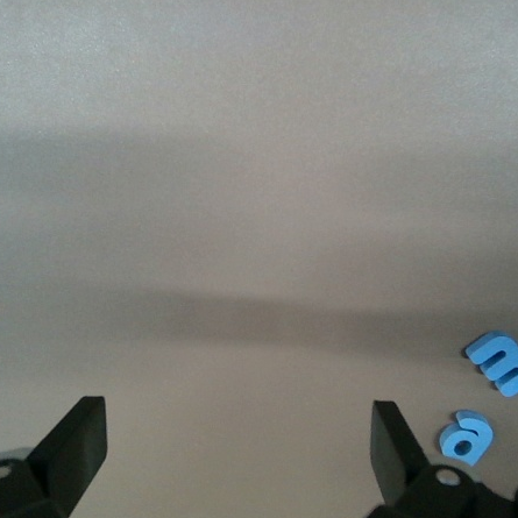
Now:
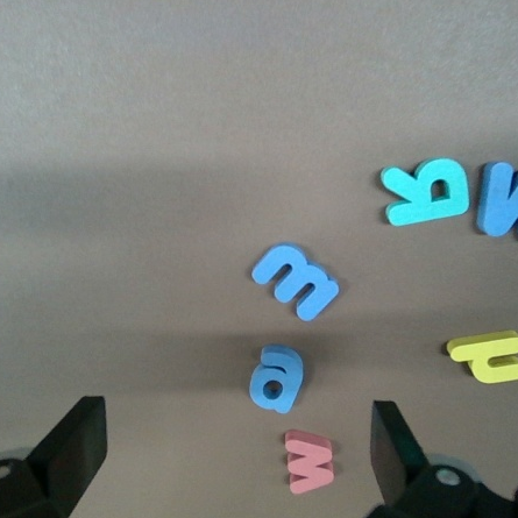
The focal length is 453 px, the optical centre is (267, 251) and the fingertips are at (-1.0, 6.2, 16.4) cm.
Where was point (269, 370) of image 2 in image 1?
[464, 432]
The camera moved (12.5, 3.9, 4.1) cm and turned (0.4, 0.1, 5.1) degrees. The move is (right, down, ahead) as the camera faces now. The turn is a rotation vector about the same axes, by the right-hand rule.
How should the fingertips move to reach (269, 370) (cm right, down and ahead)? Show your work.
Match in image 1: (464, 432)
Lens distortion: small
Corrected for the turn = (464, 432) rotated by (-0.4, -0.1, -5.1) degrees = (479, 417)
Parallax in x = 479 − 269 = 210 px
Pixels from centre = 479 − 267 = 212 px
Depth = (focal length × move right − pixels from centre × move ahead) ÷ parallax = (453 × 12.5 − 212 × 4.1) ÷ 210 = (5662.5 − 869.2) ÷ 210 = 4793.3 ÷ 210 = 22.8 cm
Right of the camera = (x − centre x) × depth ÷ focal length = (269 − 267) × 22.8 ÷ 453 = 0.1 cm
Down from the camera = (y − centre y) × depth ÷ focal length = (370 − 251) × 22.8 ÷ 453 = 6.0 cm
From the fingertips = (right, down, depth) − fingertips = (0.1, 6.0, 22.8) − (-1.0, 6.2, 16.4) = (1.1, -0.2, 6.4) cm
Is that point where the fingertips would close? no
